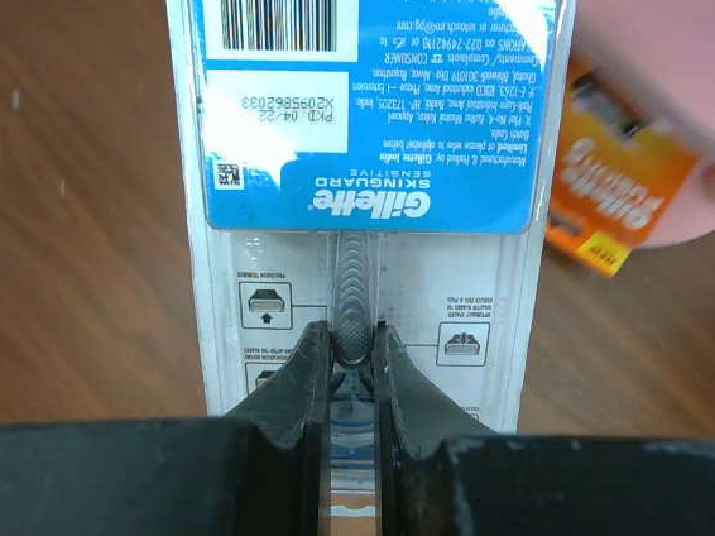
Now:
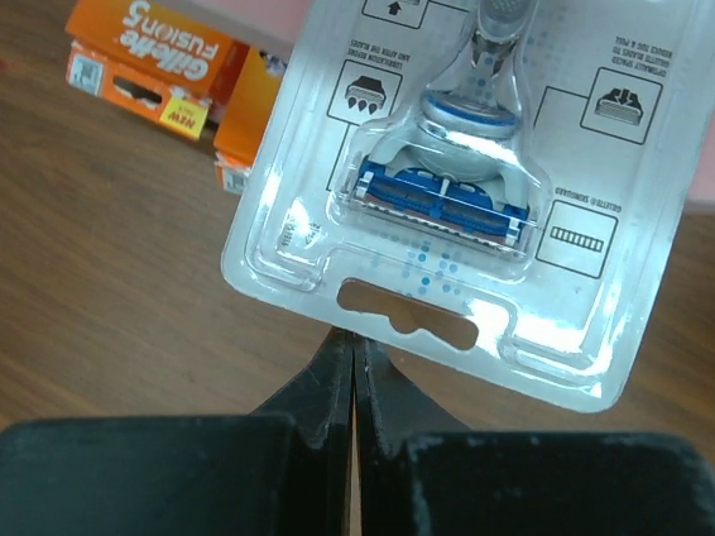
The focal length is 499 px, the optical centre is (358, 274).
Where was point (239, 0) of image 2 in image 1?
out of view
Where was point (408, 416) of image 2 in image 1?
on the gripper
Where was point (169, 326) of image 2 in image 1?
hidden
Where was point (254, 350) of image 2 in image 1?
hidden
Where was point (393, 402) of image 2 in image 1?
on the gripper
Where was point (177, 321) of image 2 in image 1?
hidden
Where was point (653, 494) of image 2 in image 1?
on the gripper
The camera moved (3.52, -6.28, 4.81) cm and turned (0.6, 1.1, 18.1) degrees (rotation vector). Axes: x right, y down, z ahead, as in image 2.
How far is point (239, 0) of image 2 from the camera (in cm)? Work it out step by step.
Match in image 1: out of view, so can't triangulate
Estimated depth ~ 13.4 cm
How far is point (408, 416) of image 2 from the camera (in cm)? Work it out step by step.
Match in image 1: it moves with the camera, so can't triangulate
Estimated depth ~ 7.9 cm
